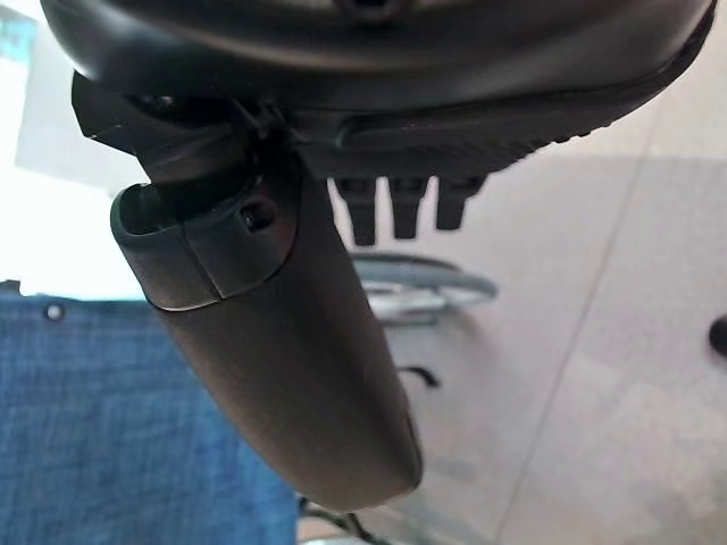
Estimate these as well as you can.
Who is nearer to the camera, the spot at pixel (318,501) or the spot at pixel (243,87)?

The spot at pixel (243,87)

